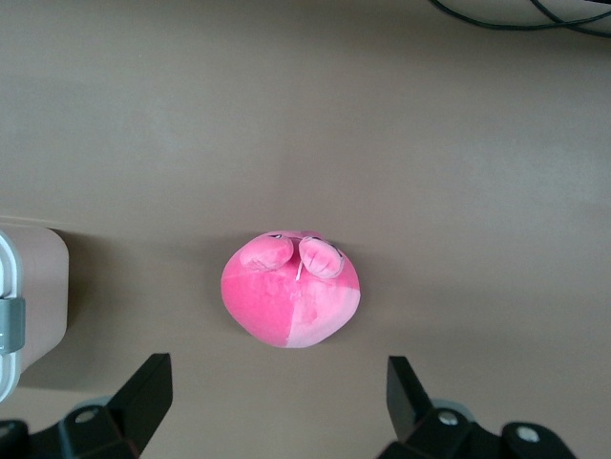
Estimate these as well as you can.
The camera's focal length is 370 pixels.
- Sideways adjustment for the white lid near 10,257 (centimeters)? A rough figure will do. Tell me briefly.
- Just about 33 cm left.
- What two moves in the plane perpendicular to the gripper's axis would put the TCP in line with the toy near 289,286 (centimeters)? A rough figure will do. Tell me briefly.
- The gripper should go 1 cm left and 4 cm down.
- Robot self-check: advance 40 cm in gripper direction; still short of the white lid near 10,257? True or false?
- false
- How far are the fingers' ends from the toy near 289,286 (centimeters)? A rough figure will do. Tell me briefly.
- About 27 cm straight-line.
